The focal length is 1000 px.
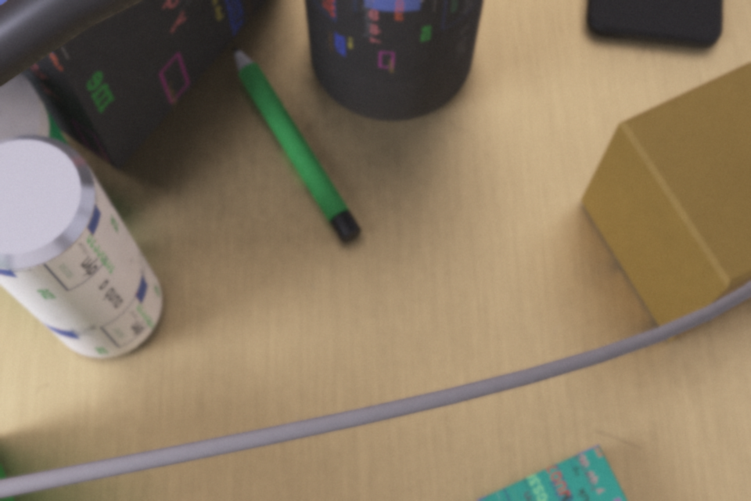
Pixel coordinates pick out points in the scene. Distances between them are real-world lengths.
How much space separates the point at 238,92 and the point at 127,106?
2.64 inches

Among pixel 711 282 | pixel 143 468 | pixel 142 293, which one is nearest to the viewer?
pixel 143 468

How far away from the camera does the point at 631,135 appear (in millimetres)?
424

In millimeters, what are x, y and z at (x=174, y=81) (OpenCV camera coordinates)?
(-102, -86, 508)

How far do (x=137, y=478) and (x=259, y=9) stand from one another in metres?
0.26

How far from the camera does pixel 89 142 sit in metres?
0.50

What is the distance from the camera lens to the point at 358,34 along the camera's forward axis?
0.45 m

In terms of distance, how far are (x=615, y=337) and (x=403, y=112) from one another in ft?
0.51

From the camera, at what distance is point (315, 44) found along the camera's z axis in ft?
1.62

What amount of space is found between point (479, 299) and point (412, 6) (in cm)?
14.6

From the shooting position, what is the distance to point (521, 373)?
0.26 m

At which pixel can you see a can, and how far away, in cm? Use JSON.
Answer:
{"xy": [71, 250], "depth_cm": 36.1}

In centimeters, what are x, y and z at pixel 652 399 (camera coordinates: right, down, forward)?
(13.0, 7.0, 47.1)

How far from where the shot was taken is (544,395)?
47.1 centimetres

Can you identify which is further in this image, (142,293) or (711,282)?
(142,293)

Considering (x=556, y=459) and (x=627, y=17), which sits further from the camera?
(x=627, y=17)

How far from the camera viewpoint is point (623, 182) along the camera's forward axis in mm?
448

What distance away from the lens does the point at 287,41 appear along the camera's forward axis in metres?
0.54
